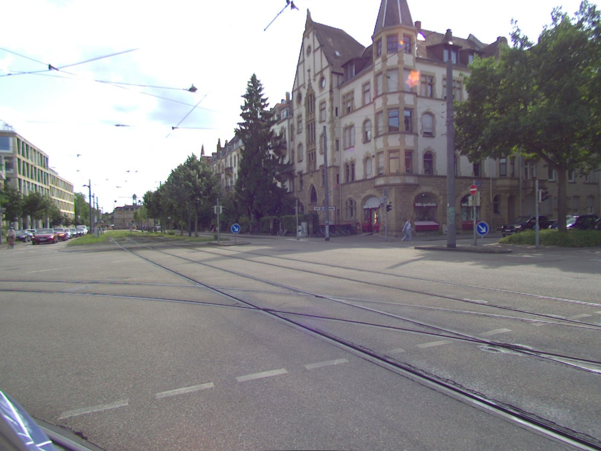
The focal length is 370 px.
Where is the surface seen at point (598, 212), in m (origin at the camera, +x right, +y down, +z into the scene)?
(36.01, -1.47, 44.20)

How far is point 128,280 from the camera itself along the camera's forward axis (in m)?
10.5

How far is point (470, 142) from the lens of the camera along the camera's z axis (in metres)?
26.0

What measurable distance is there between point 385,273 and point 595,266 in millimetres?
6274

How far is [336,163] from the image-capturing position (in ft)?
134

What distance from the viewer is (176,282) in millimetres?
9833

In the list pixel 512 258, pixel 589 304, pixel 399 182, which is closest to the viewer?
pixel 589 304

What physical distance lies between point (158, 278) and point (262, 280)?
3125 millimetres

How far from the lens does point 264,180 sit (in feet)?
155

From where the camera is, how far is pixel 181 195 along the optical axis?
1623 inches

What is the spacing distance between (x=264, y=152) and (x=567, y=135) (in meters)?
36.5

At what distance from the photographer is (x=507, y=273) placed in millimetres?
9644

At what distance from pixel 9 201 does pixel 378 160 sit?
38917 mm

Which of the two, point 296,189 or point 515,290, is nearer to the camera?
point 515,290

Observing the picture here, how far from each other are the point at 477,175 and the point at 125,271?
36.7 metres

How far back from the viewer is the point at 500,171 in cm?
3782

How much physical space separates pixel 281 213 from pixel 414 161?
20.0 m

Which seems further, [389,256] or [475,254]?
[475,254]

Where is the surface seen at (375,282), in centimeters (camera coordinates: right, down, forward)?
(182, 133, 904)

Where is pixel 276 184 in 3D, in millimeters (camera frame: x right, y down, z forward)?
(-3272, -5525, 52106)

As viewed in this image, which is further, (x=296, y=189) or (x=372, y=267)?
(x=296, y=189)

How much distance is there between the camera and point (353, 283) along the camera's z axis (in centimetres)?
894

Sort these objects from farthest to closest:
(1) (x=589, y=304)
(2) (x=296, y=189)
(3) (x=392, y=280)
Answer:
(2) (x=296, y=189) > (3) (x=392, y=280) > (1) (x=589, y=304)
